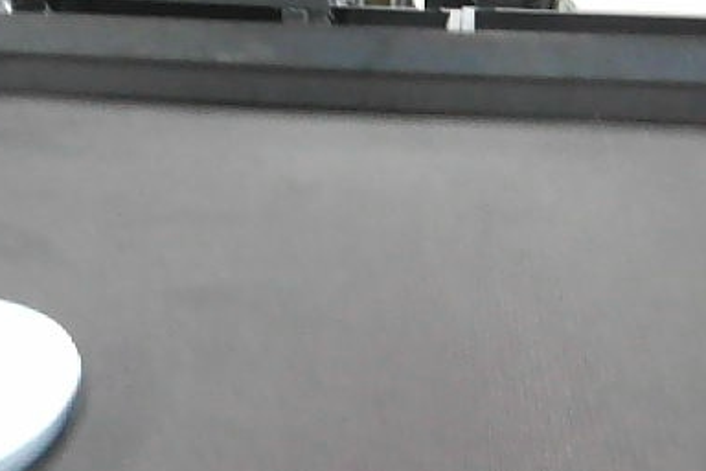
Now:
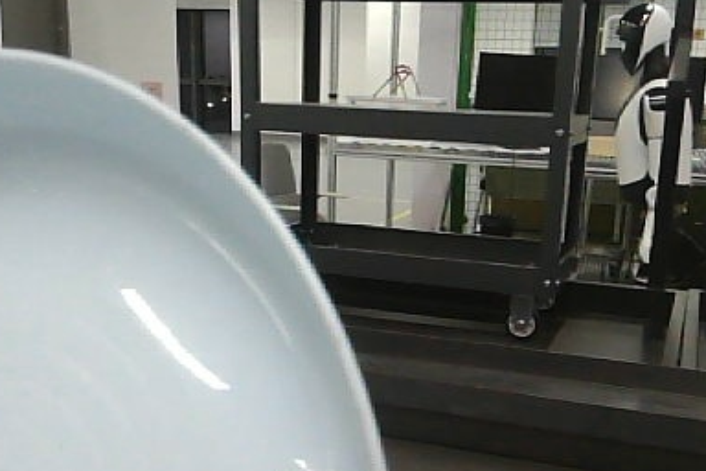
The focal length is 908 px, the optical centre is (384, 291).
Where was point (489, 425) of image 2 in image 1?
[261, 72]
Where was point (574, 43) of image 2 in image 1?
out of view
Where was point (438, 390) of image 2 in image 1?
[200, 36]
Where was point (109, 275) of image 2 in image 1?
out of view
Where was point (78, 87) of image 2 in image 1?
out of view
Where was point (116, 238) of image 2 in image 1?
out of view
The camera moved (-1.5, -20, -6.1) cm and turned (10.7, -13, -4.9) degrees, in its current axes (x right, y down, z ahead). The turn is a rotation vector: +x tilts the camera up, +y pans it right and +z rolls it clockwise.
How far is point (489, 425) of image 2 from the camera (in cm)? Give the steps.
In image 1: (261, 72)
Lens distortion: small
With the camera's turn undone = (261, 72) rotated by (-10.7, 13, 4.9) degrees = (480, 246)
Shift in y = 246 − 425 = -179 px
Pixels from centre = 246 − 291 = -45 px
Depth = (focal length × move down − pixels from centre × move ahead) / shift = (908 × (-20) − (-45) × (-6.1)) / (-179) = (-18160 − 274.5) / (-179) = -18434.5 / (-179) = 103.0 cm
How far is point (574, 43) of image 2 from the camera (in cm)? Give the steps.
In image 1: out of view, so can't triangulate
Depth ≈ 170.5 cm
